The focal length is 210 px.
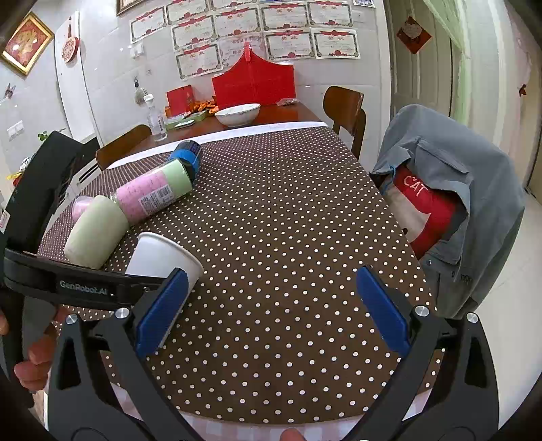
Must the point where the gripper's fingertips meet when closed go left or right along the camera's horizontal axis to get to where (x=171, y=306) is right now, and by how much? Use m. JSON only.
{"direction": "left", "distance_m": 0.050}

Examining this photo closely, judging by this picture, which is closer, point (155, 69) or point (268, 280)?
point (268, 280)

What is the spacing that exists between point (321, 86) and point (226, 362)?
4.362 ft

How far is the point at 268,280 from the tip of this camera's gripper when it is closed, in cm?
7.5

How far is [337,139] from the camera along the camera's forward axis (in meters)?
0.466

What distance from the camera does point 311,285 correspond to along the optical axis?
18.5cm

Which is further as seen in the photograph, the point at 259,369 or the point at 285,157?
the point at 285,157

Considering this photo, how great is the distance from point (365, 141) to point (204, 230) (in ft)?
4.461

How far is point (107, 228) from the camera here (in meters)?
0.227

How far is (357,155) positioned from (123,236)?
2.880 ft

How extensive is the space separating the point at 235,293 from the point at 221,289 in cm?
1.6

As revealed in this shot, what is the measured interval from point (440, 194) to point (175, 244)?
19.76 inches

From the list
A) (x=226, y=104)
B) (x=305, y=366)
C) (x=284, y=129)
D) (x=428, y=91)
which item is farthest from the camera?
(x=428, y=91)

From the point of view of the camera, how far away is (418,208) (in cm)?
41.0

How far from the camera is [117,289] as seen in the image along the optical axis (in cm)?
8.6

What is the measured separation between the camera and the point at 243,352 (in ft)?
0.459

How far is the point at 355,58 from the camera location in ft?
3.129

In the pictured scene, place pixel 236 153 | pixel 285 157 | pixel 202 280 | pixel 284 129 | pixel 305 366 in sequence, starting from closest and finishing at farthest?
pixel 305 366 < pixel 202 280 < pixel 285 157 < pixel 236 153 < pixel 284 129

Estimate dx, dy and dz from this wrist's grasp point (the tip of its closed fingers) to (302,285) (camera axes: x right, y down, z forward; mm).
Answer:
(27, 34, 57)

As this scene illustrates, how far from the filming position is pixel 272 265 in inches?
8.33

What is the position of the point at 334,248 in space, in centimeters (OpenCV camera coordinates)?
(6.6, 4.1, 21.6)

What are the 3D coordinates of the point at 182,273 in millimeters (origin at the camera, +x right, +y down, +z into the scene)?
(-49, 34, 102)

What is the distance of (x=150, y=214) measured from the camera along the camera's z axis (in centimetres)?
30.1

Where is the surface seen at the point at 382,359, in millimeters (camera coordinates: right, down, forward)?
(86, 116, 115)

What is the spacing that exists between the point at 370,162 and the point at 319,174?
1.267 m

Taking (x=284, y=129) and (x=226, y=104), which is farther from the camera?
(x=226, y=104)

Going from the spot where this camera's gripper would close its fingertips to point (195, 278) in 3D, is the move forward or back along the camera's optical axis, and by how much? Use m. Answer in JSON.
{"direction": "forward", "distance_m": 0.046}
